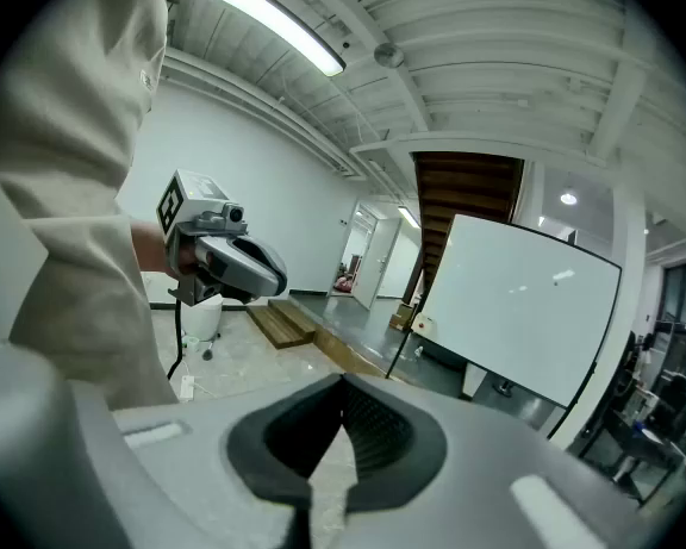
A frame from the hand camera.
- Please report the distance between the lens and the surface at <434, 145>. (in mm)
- The estimated depth of the surface at <434, 145> from the camera is 1618 millimetres.
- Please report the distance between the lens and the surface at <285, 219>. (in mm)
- The estimated depth of the surface at <285, 219> from the camera is 2507 millimetres.
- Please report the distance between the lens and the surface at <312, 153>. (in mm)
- The estimated depth of the surface at <312, 153> from the camera is 2457 millimetres.
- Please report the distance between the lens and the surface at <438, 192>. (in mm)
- The estimated depth of the surface at <438, 192> from the camera is 2278 millimetres.
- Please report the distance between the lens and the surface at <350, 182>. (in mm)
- The estimated depth of the surface at <350, 182> from the camera is 3188 millimetres.
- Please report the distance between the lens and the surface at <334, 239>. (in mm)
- The estimated depth of the surface at <334, 239> from the camera is 3326 millimetres.
